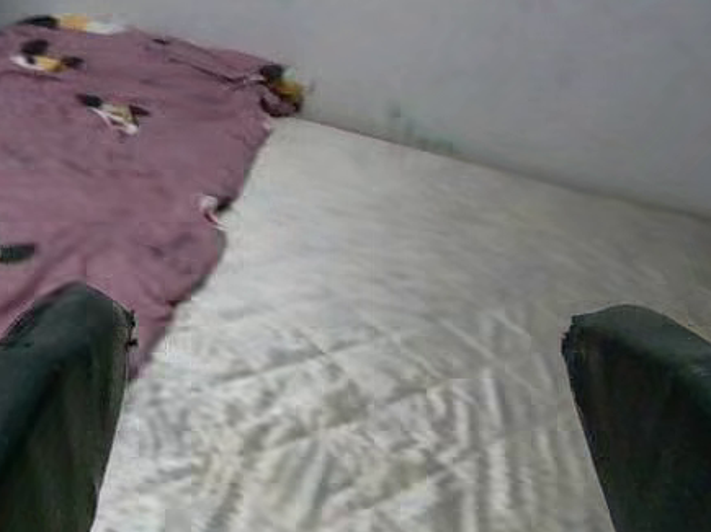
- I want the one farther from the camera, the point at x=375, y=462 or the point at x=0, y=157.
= point at x=0, y=157
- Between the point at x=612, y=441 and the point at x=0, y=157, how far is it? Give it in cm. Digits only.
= 102.7
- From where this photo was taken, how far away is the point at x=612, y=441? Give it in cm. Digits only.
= 9.3
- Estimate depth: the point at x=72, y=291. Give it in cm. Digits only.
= 8.8
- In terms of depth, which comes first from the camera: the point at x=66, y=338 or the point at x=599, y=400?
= point at x=66, y=338
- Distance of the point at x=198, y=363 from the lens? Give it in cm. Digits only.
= 70.3
